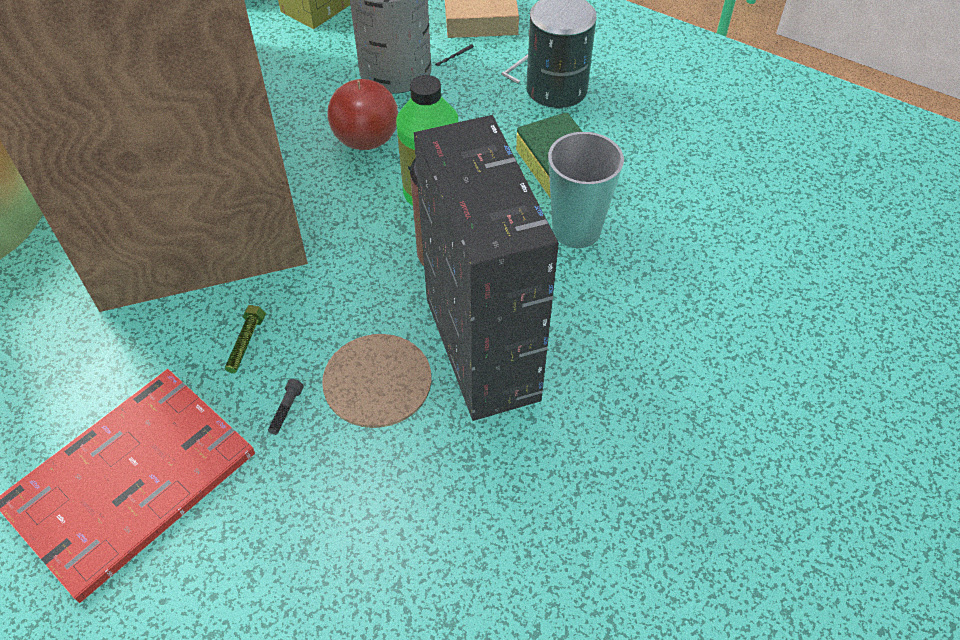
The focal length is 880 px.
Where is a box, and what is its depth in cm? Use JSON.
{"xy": [485, 264], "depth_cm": 62.3}
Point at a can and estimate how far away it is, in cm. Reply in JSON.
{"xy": [560, 52], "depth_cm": 97.8}
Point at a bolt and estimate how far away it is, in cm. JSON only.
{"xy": [285, 405], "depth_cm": 79.0}
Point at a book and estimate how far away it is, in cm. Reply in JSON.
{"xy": [123, 483], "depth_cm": 74.5}
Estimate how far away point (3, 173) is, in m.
0.869
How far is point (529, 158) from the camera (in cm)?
97.3
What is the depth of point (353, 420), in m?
0.790
